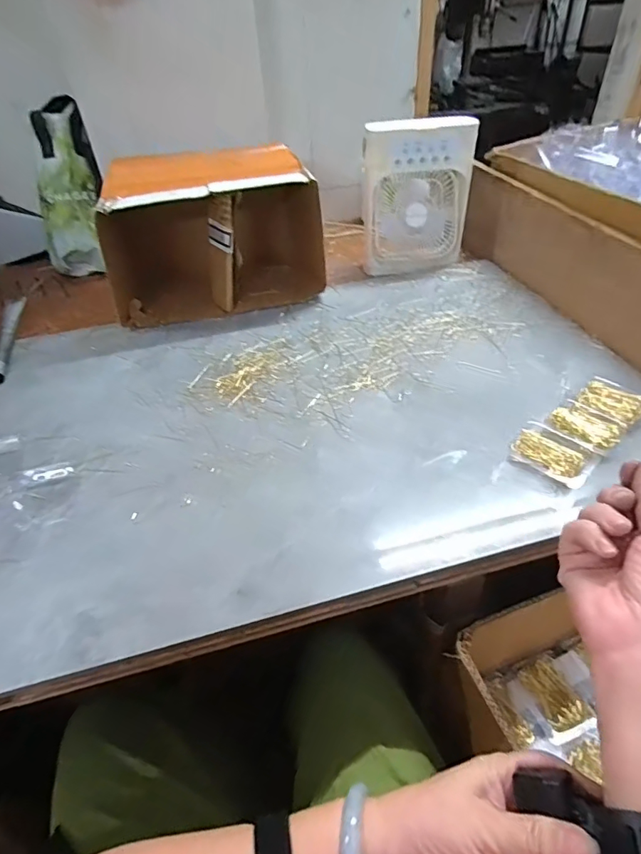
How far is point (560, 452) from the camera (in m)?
0.52
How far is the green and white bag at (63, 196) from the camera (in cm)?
90.7
